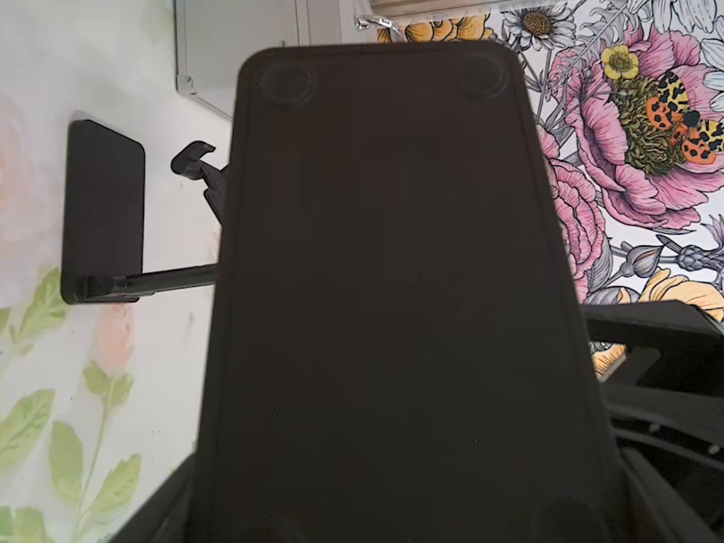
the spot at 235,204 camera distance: 10.4 cm.
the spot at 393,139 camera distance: 10.9 cm.
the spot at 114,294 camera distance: 36.3 cm.
